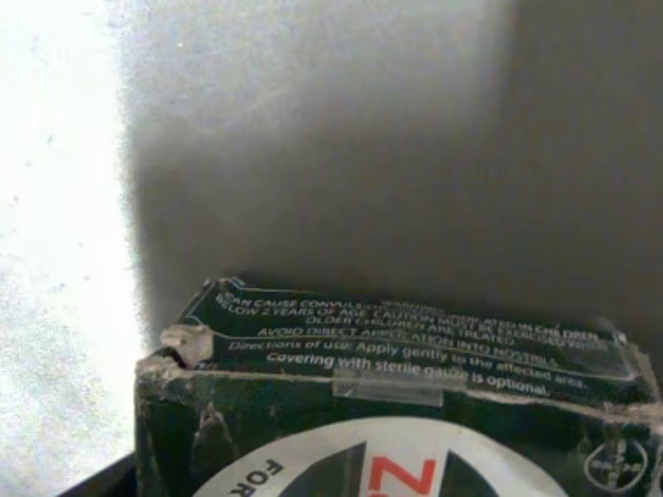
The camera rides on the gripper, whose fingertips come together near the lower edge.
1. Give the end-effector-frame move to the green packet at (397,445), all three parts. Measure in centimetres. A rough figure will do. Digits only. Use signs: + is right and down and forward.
[0, -3, -2]
